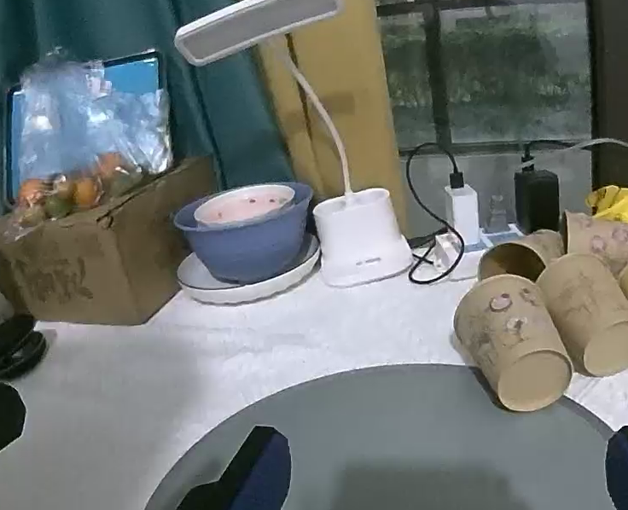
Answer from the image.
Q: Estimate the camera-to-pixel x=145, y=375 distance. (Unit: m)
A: 0.481 meters
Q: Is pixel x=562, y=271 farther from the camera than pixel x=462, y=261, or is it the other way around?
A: Pixel x=462, y=261
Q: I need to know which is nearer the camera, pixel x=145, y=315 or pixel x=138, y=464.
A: Pixel x=138, y=464
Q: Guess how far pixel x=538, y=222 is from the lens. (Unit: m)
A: 0.526 meters
